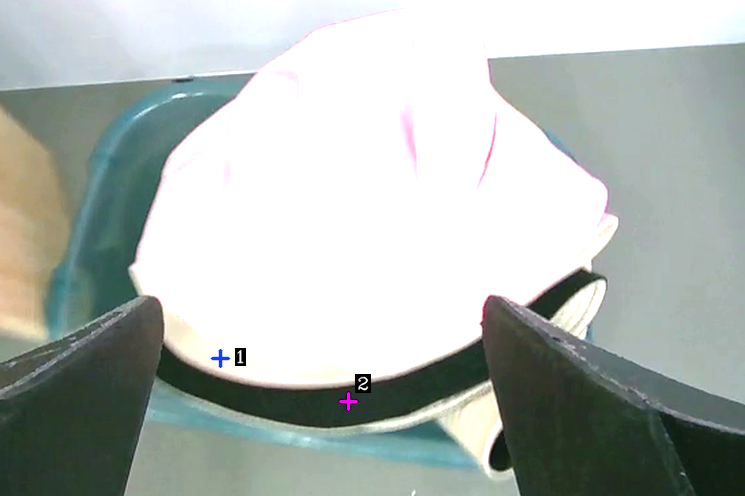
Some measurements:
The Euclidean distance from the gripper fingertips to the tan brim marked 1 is 22.5cm.
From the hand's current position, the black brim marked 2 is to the right.
